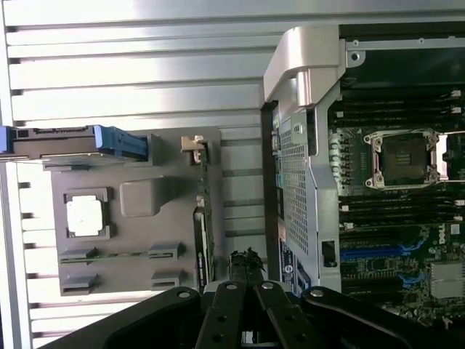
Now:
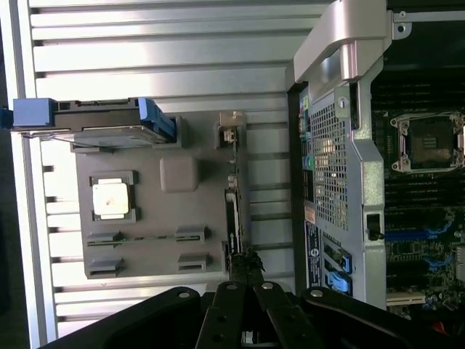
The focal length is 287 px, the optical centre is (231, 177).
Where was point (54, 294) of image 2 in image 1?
[30, 310]
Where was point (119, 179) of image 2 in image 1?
[93, 197]
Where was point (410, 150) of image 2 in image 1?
[384, 167]
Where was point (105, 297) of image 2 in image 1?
[81, 313]
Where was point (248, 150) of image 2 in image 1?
[223, 167]
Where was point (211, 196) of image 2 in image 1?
[185, 213]
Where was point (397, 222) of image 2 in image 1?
[371, 239]
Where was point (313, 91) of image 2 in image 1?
[283, 110]
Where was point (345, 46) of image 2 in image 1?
[300, 73]
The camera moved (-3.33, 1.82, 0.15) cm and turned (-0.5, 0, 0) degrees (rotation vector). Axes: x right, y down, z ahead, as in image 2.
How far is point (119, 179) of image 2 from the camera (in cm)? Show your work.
Match in image 1: (93, 197)
Lens distortion: small
With the camera's turn undone = (93, 197) rotated by (0.5, 0, 0) degrees = (93, 194)
Disparity in x = 93 - 119 = -26 px
Pixels from centre = 93 - 231 = -138 px
Depth = (focal length * move right - pixels from centre * move ahead) / disparity = (287 * (-3.33) - (-138) * 0.15) / (-26) = (-955.71 - (-20.7)) / (-26) = -935.01 / (-26) = 36.0 cm
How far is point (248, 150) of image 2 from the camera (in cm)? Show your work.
Match in image 1: (223, 167)
Lens distortion: small
With the camera's turn undone = (223, 167) rotated by (0.5, 0, 0) degrees = (223, 164)
Disparity in x = 223 - 248 = -25 px
Pixels from centre = 223 - 231 = -8 px
Depth = (focal length * move right - pixels from centre * move ahead) / disparity = (287 * (-3.33) - (-8) * 0.15) / (-25) = (-955.71 - (-1.2)) / (-25) = -954.51 / (-25) = 38.2 cm
